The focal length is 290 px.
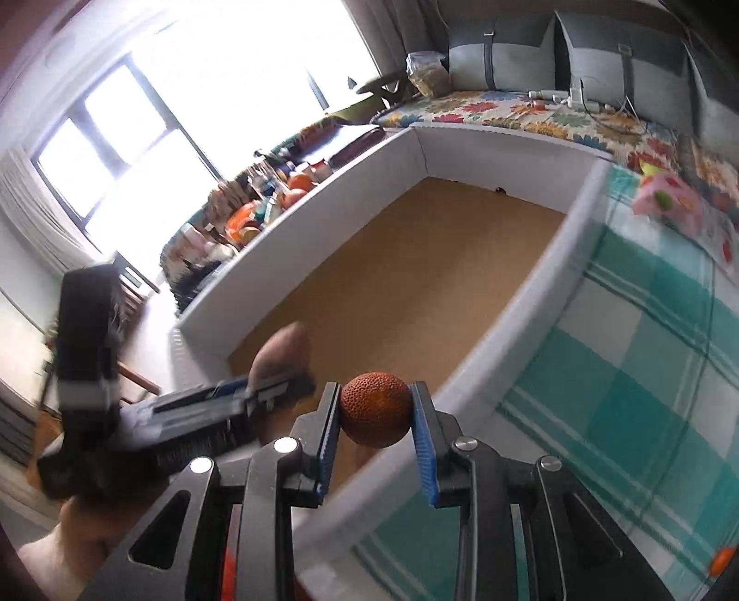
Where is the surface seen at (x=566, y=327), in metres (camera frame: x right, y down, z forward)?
(0.181, 0.009, 0.224)

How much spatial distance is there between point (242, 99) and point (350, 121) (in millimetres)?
1896

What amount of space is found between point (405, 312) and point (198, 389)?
0.694 feet

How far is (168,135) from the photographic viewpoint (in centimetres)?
171.9

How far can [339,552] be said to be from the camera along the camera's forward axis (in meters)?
0.177

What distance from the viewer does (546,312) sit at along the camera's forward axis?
17.5 cm

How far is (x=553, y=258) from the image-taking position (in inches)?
6.16

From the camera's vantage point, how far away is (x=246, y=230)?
0.581m

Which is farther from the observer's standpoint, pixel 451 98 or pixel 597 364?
pixel 451 98

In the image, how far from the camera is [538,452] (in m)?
0.179

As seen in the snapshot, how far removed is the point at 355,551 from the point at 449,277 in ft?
0.949

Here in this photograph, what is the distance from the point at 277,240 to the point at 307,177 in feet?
1.250

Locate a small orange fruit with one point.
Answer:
(722, 559)

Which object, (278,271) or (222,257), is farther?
(222,257)

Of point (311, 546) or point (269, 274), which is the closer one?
point (311, 546)

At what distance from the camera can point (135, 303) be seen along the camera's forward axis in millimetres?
2120

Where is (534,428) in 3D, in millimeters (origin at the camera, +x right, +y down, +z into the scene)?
(130, 90, 192)

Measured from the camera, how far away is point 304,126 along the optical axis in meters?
1.052

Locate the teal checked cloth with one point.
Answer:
(647, 378)
